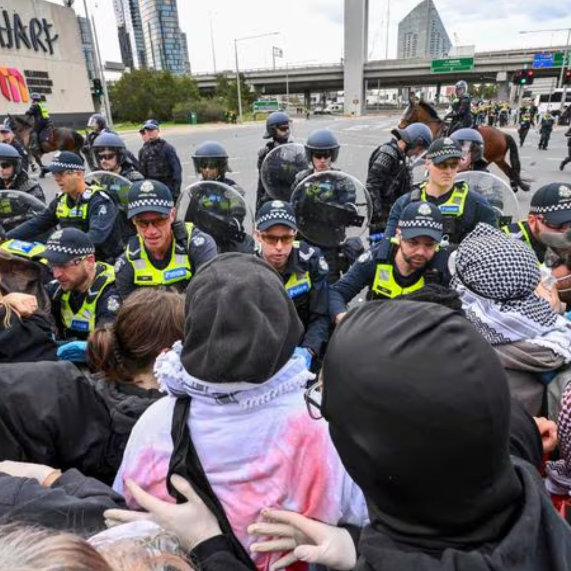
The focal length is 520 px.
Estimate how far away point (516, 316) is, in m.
1.269
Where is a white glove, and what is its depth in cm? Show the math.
Pixel: (171, 514)
Opposite edges: (104, 511), (218, 524)
Span in the image = sqrt((218 - 104)**2 + (524 - 511)**2) = 115 px
True span ~ 21.8 cm
Depth = focal length * true span / span in the image = 520 * 21.8 / 115 = 98.6 cm
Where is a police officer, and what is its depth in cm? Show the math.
Pixel: (295, 272)
Opposite edges: (269, 202), (325, 344)
Span in the image = sqrt((325 - 269)**2 + (344 - 202)**2) = 153 px
True span ~ 64.8 cm
Depth = focal length * true span / span in the image = 520 * 64.8 / 153 = 220.2 cm
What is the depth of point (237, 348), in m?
0.991
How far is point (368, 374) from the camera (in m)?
0.785
